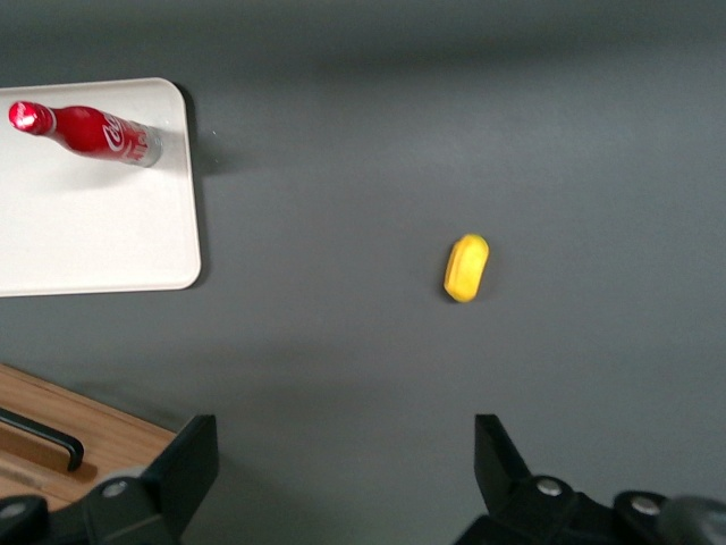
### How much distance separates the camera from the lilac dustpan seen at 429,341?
I'd need a view that shows the lilac dustpan, and this one doesn't.

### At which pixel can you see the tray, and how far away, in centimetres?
102,239, 57.0 cm

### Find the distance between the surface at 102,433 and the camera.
I'd say 55.2 cm.

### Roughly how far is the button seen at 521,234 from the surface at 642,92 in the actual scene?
The camera can't see the button from here.

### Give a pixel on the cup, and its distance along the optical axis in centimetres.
I can't spot any cup.

